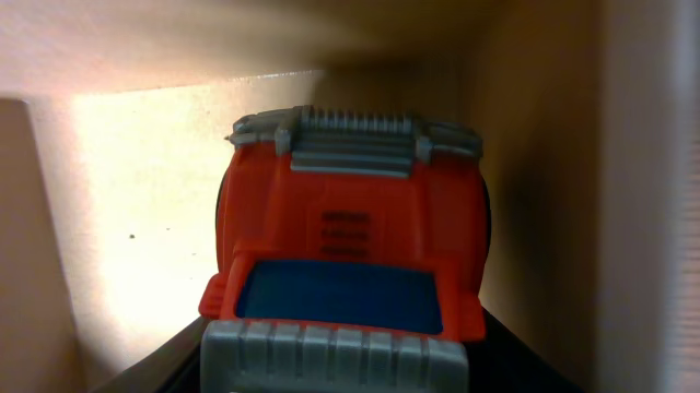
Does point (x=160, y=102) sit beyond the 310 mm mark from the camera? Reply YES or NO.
NO
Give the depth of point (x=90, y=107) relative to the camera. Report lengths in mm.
143 mm
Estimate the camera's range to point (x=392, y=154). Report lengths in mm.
73 mm
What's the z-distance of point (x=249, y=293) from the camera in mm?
66 mm
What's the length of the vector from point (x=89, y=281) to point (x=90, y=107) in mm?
77 mm
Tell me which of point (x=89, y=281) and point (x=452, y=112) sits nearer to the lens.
point (x=452, y=112)
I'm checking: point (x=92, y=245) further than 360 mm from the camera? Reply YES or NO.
NO
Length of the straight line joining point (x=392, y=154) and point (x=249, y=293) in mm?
39 mm
